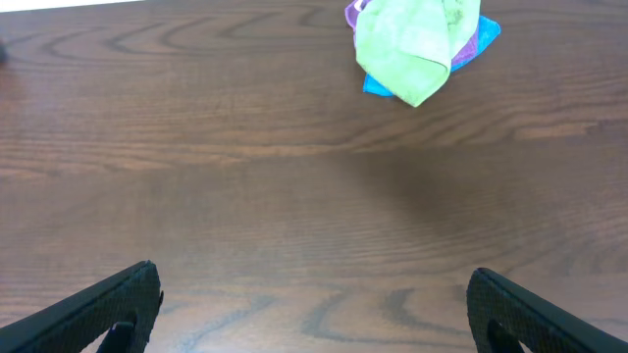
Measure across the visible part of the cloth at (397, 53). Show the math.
Actual size ≈ 13.6 cm
Edge pixels: (356, 53), (456, 53)
Size in pixels = 456 − 356 = 100 px
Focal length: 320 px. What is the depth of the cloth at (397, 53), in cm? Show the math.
Depth = focal length × actual size ÷ size in pixels = 320 × 13.6 ÷ 100 = 43.5 cm
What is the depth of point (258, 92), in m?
0.481
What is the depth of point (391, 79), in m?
0.450
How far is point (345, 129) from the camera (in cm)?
44.8
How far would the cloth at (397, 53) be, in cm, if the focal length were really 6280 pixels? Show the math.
Depth = focal length × actual size ÷ size in pixels = 6280 × 13.6 ÷ 100 = 854.1 cm
